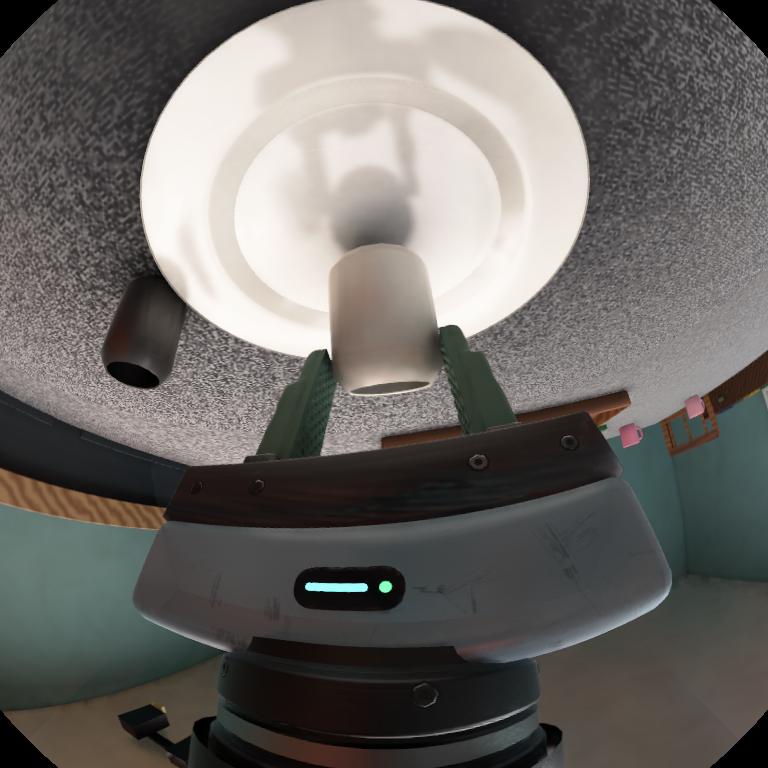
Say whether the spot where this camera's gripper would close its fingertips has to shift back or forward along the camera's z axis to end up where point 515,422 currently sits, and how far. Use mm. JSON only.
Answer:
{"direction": "back", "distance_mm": 71}

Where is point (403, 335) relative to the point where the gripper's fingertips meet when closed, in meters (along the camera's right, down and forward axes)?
(0.008, -0.006, -0.024)

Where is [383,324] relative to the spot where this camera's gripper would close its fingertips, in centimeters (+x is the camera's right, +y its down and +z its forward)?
(-0.1, -1.0, -2.4)

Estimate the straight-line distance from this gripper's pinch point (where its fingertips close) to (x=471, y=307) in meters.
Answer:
0.103

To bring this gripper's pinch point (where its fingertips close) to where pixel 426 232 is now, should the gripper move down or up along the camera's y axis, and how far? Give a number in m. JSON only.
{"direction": "up", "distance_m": 0.075}

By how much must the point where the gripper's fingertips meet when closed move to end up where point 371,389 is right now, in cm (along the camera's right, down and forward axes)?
(-0.8, 1.8, 2.0)

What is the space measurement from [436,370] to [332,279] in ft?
0.226

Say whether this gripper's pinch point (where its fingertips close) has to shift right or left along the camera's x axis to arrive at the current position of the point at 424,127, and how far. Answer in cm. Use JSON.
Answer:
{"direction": "right", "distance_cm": 1.8}

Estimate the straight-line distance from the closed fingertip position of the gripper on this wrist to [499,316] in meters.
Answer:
0.126

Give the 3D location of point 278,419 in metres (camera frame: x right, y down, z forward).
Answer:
(-0.039, 0.013, 0.107)

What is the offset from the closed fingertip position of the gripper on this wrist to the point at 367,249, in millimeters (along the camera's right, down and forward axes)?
(-9, -49, -17)

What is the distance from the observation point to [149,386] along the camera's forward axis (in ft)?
0.567

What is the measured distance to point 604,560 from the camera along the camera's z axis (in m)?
0.033

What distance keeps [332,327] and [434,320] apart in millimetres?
50

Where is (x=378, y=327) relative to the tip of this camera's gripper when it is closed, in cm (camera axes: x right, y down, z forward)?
(-0.3, -0.9, -2.4)

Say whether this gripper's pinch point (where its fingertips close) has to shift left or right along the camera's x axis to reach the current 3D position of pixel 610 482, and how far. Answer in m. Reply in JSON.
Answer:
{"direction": "right", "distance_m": 0.042}

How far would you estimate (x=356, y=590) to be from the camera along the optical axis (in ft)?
0.132

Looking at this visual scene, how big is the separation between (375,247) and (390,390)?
79mm

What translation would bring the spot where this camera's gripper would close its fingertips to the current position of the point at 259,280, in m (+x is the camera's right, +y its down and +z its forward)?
(-0.084, -0.054, 0.030)

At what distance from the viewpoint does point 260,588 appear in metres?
0.043
